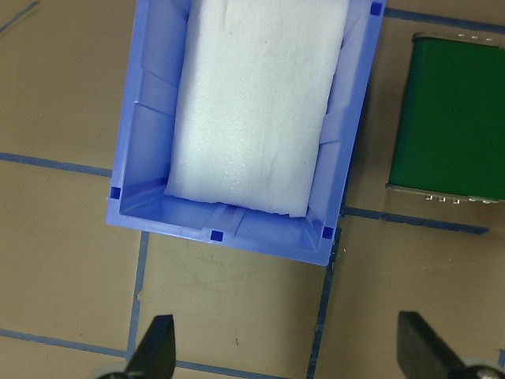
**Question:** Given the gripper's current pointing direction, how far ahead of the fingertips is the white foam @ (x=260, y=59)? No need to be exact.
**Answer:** 11 in.

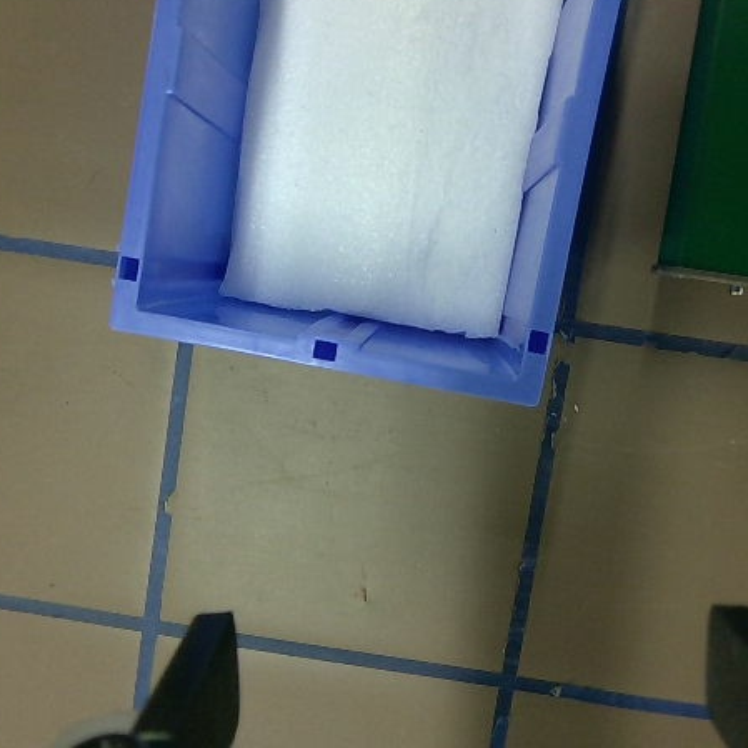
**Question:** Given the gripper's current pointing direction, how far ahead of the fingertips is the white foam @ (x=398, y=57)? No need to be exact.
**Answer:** 12 in.

